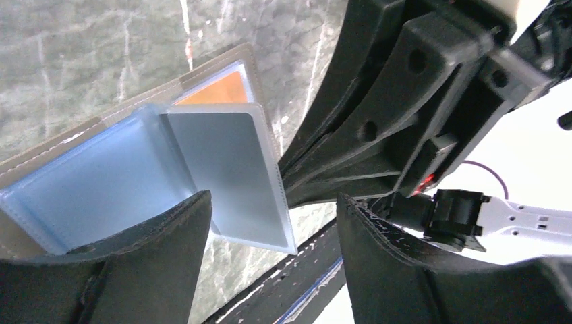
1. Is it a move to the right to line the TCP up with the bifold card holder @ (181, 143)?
no
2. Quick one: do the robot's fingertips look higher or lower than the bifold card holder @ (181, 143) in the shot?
lower
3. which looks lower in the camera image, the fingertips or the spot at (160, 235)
the spot at (160, 235)
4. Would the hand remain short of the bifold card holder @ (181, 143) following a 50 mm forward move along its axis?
no
